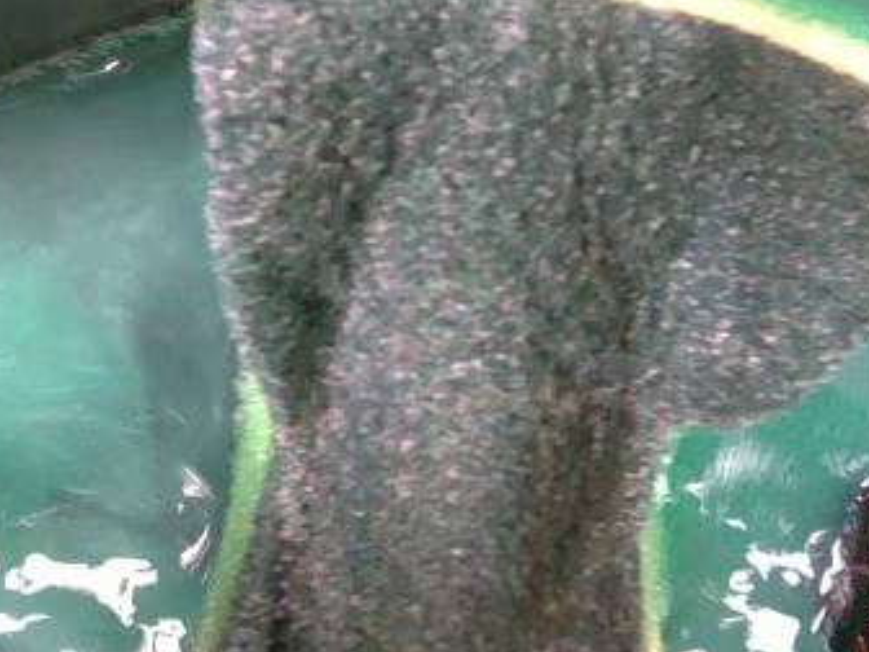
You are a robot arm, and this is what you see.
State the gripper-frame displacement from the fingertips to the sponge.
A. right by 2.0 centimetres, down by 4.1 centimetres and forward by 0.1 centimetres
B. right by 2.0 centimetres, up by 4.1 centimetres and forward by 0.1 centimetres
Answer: B
